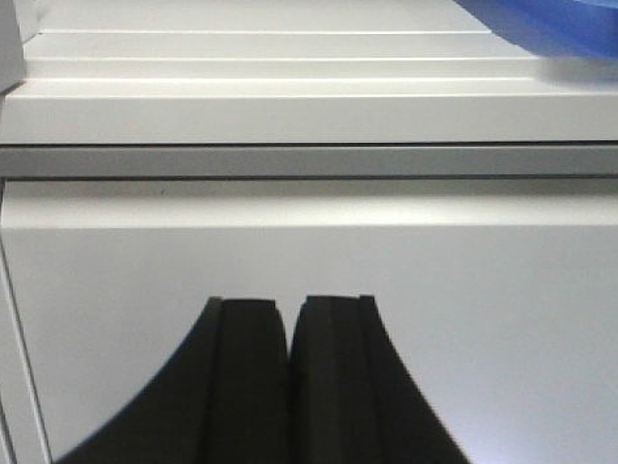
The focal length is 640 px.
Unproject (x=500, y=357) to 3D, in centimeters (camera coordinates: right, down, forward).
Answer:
(11.6, 7.5, 40.4)

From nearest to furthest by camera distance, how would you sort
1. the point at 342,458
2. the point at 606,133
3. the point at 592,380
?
the point at 342,458
the point at 606,133
the point at 592,380

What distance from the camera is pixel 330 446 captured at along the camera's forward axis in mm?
77

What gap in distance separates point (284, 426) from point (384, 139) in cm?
25.4

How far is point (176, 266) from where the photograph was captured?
1.174 feet

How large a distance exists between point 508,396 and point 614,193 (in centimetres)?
14.6

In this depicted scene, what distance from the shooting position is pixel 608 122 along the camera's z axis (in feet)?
1.069

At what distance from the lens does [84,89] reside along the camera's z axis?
312mm

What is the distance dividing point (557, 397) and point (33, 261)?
328mm

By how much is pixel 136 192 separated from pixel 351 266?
12.4cm

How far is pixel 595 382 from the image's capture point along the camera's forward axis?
421mm

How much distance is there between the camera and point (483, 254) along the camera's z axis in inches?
14.30

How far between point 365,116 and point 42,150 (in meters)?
0.163

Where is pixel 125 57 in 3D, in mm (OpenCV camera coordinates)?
(-103, -97, 352)

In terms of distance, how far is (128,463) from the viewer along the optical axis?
7.0 centimetres

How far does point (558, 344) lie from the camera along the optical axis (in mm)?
402

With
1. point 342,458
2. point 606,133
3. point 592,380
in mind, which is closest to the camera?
point 342,458

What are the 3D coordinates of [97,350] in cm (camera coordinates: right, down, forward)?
(-12.5, 7.0, 38.9)

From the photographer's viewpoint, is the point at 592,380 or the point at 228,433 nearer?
the point at 228,433

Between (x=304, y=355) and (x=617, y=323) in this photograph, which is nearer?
(x=304, y=355)

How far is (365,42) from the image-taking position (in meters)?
0.371

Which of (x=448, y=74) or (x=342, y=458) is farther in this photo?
(x=448, y=74)

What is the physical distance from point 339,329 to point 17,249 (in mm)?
298
